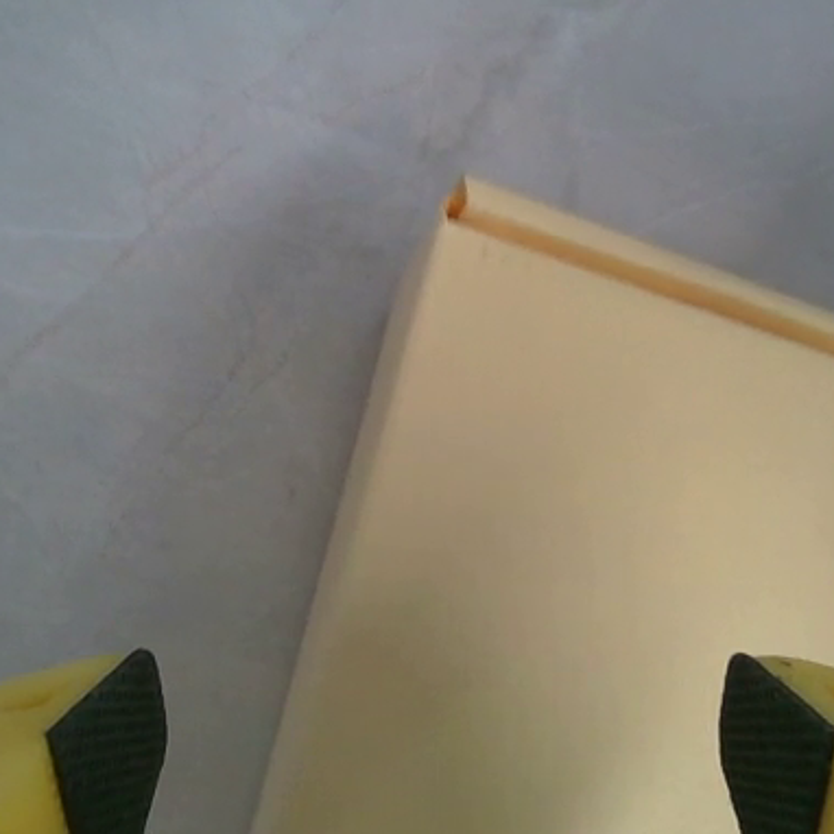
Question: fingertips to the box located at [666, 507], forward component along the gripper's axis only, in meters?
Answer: 0.042

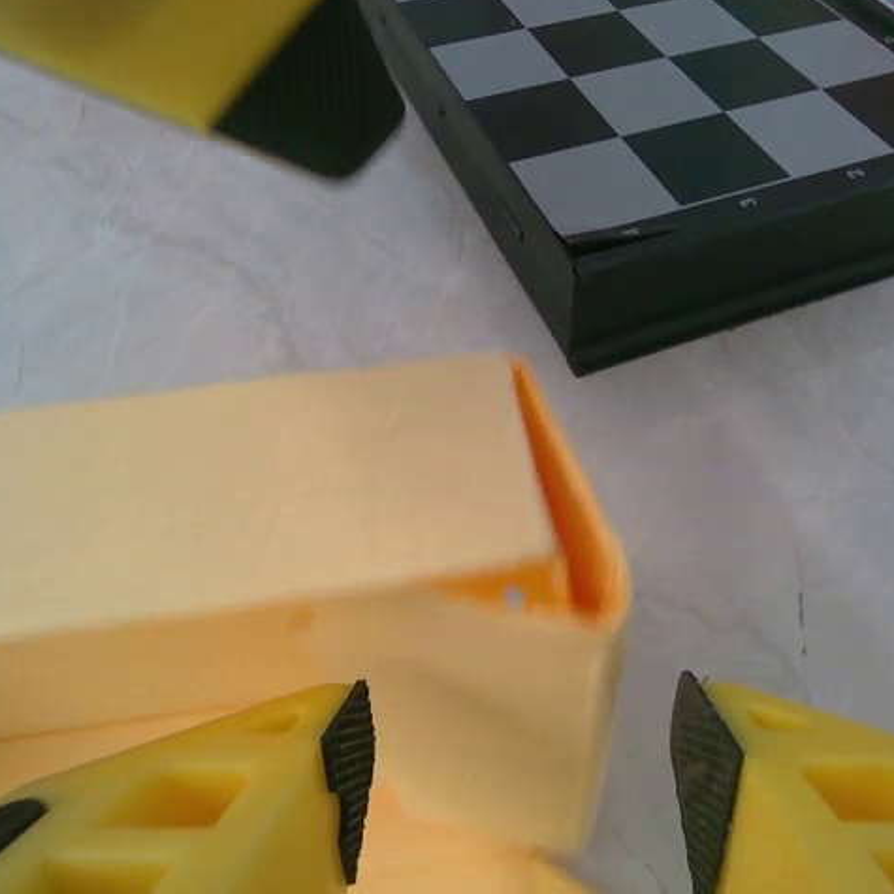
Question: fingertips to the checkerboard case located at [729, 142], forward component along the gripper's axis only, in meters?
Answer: 0.193

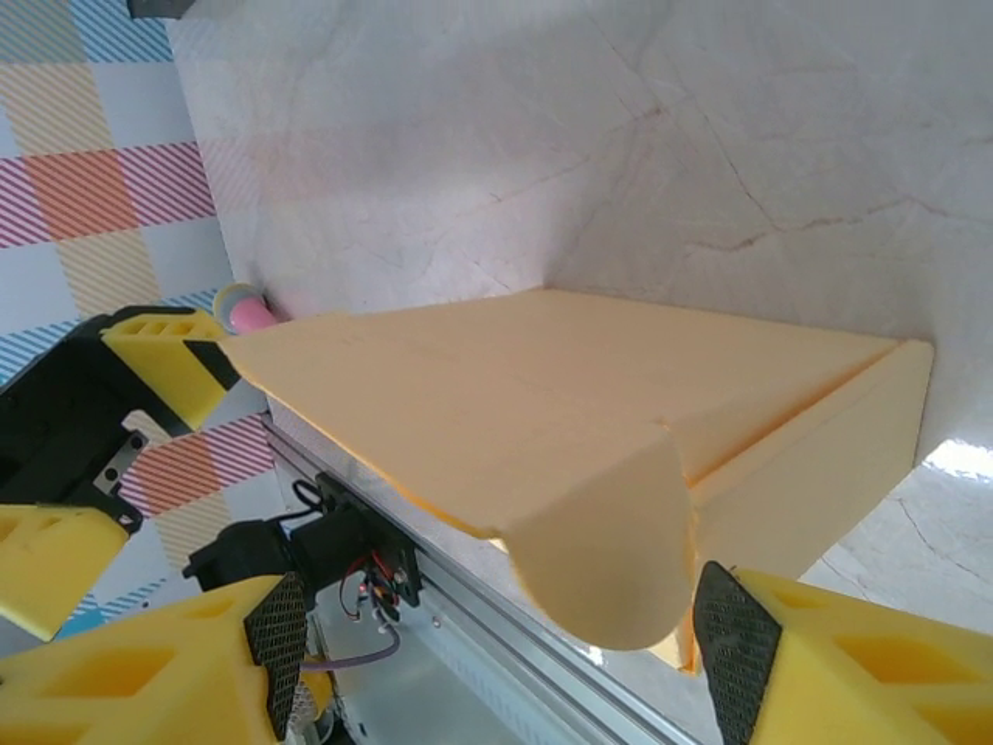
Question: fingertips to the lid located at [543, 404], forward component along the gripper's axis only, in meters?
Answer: 0.048

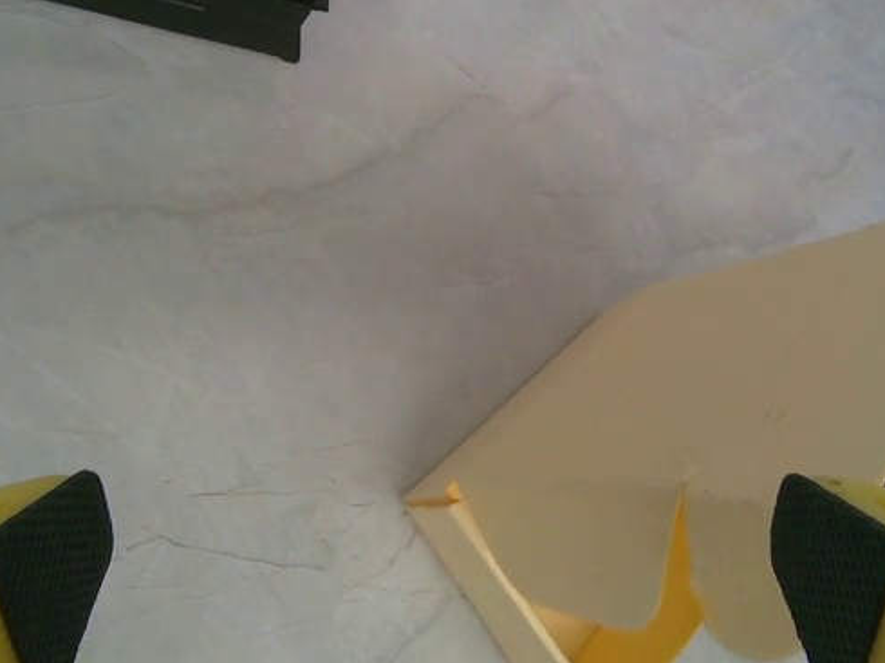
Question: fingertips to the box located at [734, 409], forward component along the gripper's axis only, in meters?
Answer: 0.094

